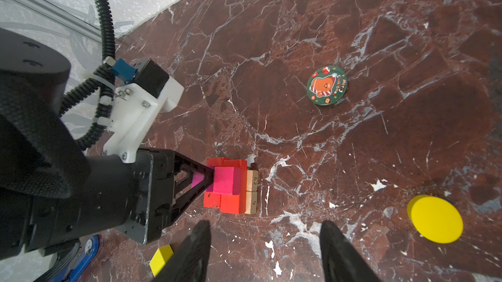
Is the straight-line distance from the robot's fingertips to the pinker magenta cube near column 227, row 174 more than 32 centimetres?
nope
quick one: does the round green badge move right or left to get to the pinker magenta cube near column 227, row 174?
left
